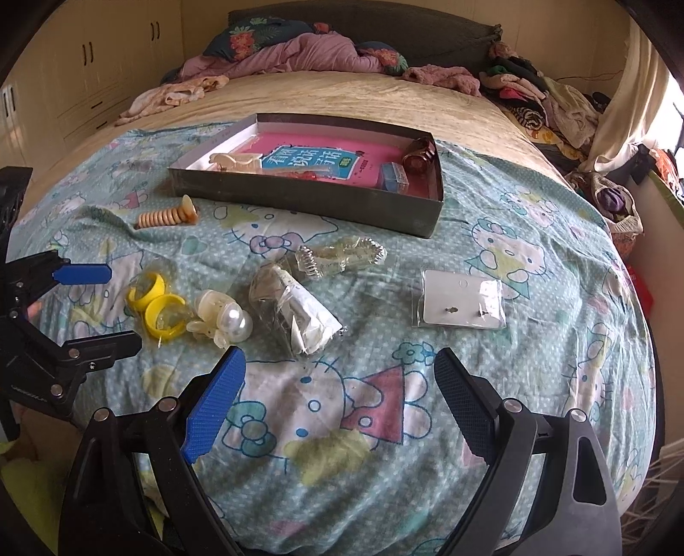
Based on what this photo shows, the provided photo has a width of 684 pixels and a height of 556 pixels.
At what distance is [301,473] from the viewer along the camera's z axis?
0.114m

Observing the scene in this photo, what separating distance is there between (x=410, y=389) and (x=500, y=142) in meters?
0.675

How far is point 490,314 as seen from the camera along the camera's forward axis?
0.572 ft

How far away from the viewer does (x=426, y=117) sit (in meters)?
0.551

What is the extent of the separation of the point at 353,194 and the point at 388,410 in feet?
0.555

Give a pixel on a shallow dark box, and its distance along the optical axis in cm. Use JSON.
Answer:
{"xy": [307, 201], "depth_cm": 23.4}

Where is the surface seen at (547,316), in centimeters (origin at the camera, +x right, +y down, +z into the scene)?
(18.4, 3.2, 17.6)

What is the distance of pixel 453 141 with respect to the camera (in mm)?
440

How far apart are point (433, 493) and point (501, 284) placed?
0.168 meters

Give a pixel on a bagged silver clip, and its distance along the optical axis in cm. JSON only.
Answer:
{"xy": [343, 257], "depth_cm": 18.8}

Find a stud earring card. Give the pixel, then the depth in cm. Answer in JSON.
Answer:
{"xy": [460, 303], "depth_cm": 17.6}

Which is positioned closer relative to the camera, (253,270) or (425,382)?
(425,382)

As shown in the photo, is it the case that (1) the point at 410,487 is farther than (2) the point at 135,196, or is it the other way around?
(2) the point at 135,196

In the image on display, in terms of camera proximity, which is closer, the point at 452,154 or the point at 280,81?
the point at 452,154

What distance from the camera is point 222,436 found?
125 millimetres

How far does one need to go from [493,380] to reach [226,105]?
82.8 centimetres

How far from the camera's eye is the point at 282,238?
0.220 meters

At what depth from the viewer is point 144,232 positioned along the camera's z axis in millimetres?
213

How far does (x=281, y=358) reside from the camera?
16.2 cm

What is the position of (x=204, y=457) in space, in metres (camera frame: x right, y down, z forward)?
(-0.081, 0.106, 0.115)
